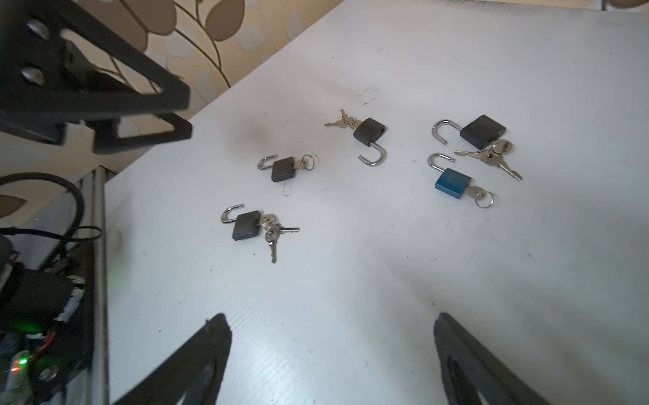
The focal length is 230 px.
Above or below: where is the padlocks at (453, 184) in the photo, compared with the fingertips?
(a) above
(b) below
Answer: (a)
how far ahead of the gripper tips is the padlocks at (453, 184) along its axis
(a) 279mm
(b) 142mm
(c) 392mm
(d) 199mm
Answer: (b)
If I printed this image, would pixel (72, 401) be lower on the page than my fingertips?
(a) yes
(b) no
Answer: (a)
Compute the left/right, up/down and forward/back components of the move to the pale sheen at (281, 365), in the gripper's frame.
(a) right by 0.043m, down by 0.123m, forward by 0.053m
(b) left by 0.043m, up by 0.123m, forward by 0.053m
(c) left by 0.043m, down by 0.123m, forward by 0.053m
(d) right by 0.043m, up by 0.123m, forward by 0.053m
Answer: (c)
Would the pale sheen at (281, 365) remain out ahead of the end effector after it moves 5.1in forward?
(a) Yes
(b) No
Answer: (b)
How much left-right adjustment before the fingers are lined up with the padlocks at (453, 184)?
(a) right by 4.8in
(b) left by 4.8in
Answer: (a)
